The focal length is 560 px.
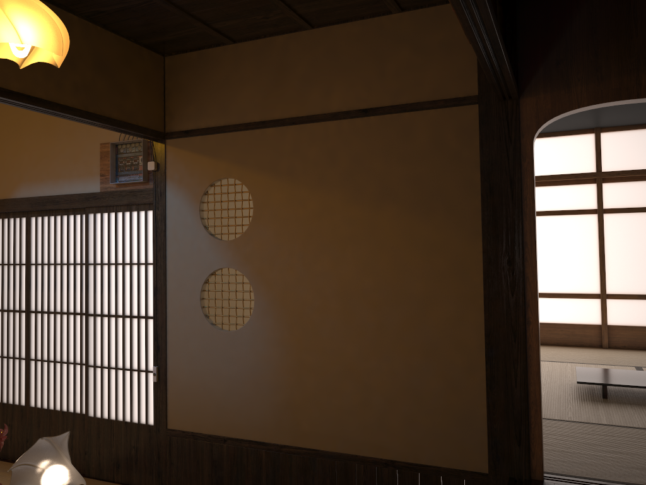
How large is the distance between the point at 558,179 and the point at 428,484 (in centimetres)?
472

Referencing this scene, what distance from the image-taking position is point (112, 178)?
407 centimetres

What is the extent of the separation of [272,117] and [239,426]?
2.01 metres

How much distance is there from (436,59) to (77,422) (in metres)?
3.66

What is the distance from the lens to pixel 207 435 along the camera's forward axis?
3714 mm

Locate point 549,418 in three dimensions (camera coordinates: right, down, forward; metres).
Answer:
(1.60, 1.35, 3.94)

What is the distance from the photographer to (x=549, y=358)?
6.02 metres

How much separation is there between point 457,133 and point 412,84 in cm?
39

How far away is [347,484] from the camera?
331 centimetres

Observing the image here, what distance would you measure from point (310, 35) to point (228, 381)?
2.28 metres

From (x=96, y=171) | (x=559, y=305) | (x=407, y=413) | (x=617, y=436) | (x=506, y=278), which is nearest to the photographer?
(x=506, y=278)

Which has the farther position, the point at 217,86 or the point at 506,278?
the point at 217,86

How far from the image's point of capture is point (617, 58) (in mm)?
2817

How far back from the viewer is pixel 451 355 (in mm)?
3101

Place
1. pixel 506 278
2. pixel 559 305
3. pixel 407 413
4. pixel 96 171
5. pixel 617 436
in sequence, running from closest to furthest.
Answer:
pixel 506 278 < pixel 407 413 < pixel 617 436 < pixel 96 171 < pixel 559 305

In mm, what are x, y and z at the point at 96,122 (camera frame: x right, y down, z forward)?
(-1369, -624, 3375)

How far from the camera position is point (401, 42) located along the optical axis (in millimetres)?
3269

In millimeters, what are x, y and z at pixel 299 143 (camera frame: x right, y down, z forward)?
(-145, -523, 3513)

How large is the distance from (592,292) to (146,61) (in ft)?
30.6

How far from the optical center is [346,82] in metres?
3.40

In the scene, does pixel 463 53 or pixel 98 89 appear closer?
pixel 463 53

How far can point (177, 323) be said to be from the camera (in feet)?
12.6

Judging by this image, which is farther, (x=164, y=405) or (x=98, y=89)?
(x=164, y=405)
